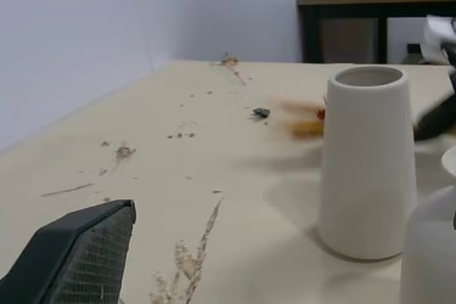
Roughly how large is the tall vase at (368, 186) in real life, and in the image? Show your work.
True size ≈ 14.6 cm
Endpoints: (364, 259), (376, 66)
Size in pixels = √((376 − 364)² + (259 − 66)²) = 193 px
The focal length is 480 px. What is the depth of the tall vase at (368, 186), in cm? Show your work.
Distance from the camera = focal length × true size / size in pixels = 480 × 14.6 / 193 = 36.3 cm
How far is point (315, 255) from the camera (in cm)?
39.4
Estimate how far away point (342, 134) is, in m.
0.348
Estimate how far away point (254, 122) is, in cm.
66.5
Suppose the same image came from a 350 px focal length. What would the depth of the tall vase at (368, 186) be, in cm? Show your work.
Distance from the camera = focal length × true size / size in pixels = 350 × 14.6 / 193 = 26.5 cm
